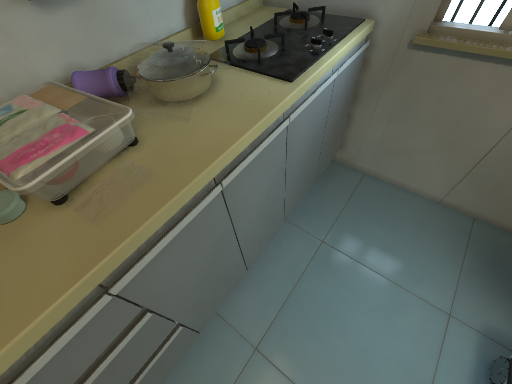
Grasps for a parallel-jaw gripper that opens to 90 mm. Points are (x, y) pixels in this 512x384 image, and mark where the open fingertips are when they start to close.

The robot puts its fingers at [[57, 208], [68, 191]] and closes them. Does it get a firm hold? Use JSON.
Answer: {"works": true}

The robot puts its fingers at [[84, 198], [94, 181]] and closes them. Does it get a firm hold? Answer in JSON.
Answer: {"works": false, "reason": "misses"}

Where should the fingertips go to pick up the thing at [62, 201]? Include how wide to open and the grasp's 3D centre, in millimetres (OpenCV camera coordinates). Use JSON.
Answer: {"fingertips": [[48, 208], [72, 190]], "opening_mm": 52, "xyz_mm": [-404, 16, 479]}

